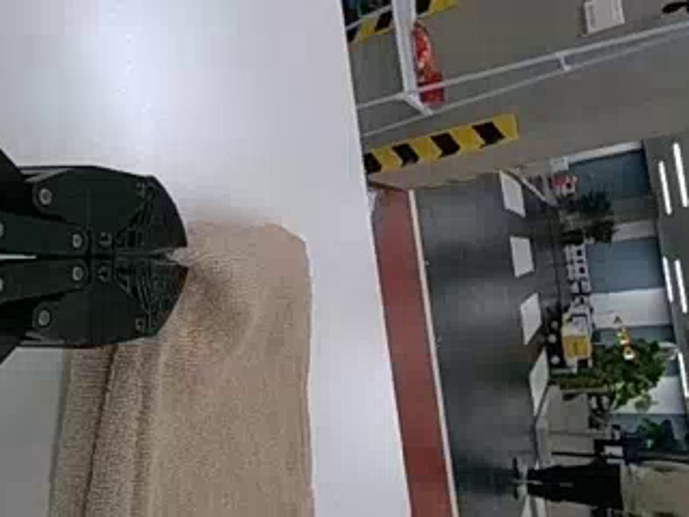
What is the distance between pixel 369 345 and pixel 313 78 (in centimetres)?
27.4

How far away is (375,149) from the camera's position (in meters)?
2.194

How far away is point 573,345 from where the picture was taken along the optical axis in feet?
25.918

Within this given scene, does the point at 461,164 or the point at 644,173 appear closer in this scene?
the point at 461,164

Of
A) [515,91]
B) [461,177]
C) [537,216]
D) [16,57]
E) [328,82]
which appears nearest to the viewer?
[16,57]

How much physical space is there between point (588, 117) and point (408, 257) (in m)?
1.324

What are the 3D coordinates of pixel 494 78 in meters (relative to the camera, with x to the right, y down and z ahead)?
(0.617, -0.743, 1.918)

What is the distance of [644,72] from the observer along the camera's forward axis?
5.519 feet

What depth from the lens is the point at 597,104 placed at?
176.5 centimetres

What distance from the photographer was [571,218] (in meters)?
13.386

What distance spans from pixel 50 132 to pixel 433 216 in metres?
3.368

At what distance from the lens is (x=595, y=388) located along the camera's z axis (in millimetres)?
7643

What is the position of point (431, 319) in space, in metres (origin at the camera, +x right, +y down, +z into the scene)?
(0.585, 0.413, 3.143)

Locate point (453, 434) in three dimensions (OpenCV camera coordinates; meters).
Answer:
(0.747, 1.208, 3.207)

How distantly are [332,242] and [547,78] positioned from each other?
68.91 inches

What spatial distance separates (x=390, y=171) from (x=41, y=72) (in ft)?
7.079

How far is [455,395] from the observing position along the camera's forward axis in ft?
11.033

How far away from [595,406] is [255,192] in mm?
9303

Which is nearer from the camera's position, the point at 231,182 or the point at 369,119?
the point at 231,182

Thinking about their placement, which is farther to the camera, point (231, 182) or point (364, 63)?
point (364, 63)

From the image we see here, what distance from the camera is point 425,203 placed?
131.89 inches

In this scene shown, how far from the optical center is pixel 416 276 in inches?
116.92

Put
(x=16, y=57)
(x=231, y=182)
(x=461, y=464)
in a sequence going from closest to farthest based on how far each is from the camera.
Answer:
(x=16, y=57)
(x=231, y=182)
(x=461, y=464)
